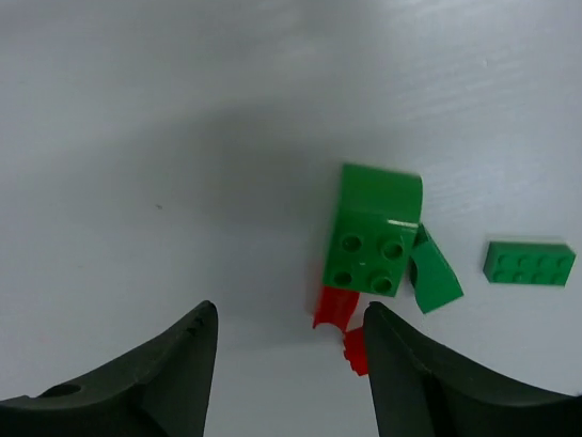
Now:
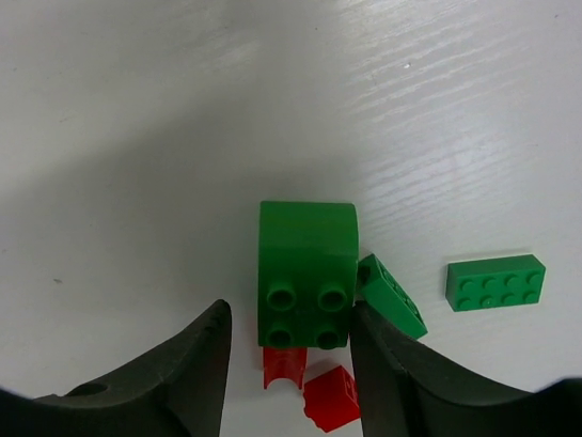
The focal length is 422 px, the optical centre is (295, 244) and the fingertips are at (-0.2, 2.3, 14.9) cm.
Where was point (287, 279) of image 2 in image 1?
[357, 229]
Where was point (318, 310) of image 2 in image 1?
[380, 258]
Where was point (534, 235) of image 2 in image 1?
[571, 225]
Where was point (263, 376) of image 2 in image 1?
[313, 317]
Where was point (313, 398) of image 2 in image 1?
[351, 346]
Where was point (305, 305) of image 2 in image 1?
[369, 252]
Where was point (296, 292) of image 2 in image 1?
[364, 240]
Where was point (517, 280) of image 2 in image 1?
[549, 262]
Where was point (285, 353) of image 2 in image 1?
[339, 297]
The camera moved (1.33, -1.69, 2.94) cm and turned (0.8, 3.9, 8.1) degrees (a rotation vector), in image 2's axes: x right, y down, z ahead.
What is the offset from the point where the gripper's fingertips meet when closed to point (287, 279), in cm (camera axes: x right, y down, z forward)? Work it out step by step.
Same point in image 1: (357, 229)
Lens distortion: small
Without the rotation = (357, 229) rotated by (-0.8, -3.9, -8.1) degrees = (326, 228)
Disparity in y = 228 - 279 = -51 px
Pixels from centre = 228 - 244 = -16 px
Depth = (focal length * move down - pixels from centre * move ahead) / disparity = (422 * (-1.69) - (-16) * 2.94) / (-51) = (-713.18 - (-47.04)) / (-51) = -666.14 / (-51) = 13.1 cm
Right of the camera = (x - centre x) * depth / focal length = (287 - 295) * 13.1 / 422 = -0.2 cm
Down from the camera = (y - centre y) * depth / focal length = (279 - 244) * 13.1 / 422 = 1.1 cm
From the fingertips = (right, down, depth) - fingertips = (-0.2, 1.1, 13.1) - (-0.2, 2.3, 14.9) = (0.0, -1.2, -1.8) cm
Between the fingers? no
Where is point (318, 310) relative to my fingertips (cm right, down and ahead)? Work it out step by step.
Same point in image 1: (380, 258)
Lens distortion: small
Without the rotation = (380, 258) rotated by (-0.8, -3.9, -8.1) degrees = (352, 254)
Disparity in y = 254 - 310 = -56 px
Pixels from centre = 254 - 244 = 10 px
Depth = (focal length * move down - pixels from centre * move ahead) / disparity = (422 * (-1.69) - 10 * 2.94) / (-56) = (-713.18 - 29.4) / (-56) = -742.58 / (-56) = 13.3 cm
Right of the camera = (x - centre x) * depth / focal length = (318 - 295) * 13.3 / 422 = 0.7 cm
Down from the camera = (y - centre y) * depth / focal length = (310 - 244) * 13.3 / 422 = 2.1 cm
From the fingertips = (right, down, depth) - fingertips = (0.7, 2.1, 13.3) - (-0.2, 2.3, 14.9) = (0.9, -0.2, -1.6) cm
Between the fingers? maybe
